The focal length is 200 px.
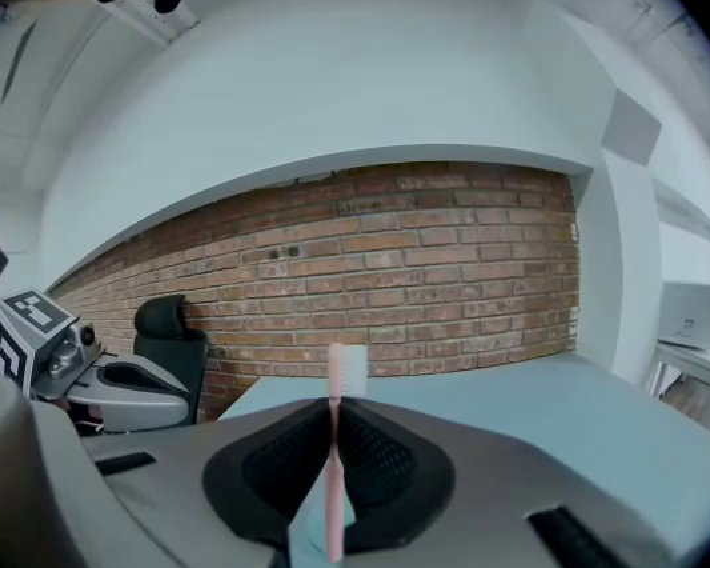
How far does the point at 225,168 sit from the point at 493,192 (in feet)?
2.703

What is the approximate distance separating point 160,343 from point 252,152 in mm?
794

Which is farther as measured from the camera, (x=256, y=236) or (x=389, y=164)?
(x=256, y=236)

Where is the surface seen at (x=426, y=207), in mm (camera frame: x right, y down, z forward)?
(220, -233, 581)

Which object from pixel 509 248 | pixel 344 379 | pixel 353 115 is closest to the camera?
pixel 344 379

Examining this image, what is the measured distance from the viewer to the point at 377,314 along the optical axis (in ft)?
2.010

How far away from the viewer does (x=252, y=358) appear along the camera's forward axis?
0.656m

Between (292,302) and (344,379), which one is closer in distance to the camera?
(344,379)

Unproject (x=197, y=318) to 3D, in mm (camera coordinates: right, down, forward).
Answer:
(-634, 133, 669)

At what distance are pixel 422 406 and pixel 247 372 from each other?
24.55 inches

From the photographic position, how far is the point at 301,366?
641mm

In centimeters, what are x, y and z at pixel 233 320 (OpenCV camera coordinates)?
(-44.4, 13.3, 65.4)

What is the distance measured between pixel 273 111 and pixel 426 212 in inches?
21.47

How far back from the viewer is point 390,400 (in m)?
0.495

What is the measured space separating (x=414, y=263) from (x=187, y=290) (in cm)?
87.2

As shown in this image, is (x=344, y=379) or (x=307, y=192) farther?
(x=307, y=192)

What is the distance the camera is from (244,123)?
46.5 cm

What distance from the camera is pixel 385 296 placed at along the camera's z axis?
60.8cm

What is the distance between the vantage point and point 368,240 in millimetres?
603

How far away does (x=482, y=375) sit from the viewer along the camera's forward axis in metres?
0.544

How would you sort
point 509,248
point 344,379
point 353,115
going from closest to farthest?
point 344,379
point 353,115
point 509,248

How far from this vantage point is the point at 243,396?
51.9cm

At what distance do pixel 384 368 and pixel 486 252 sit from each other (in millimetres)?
489
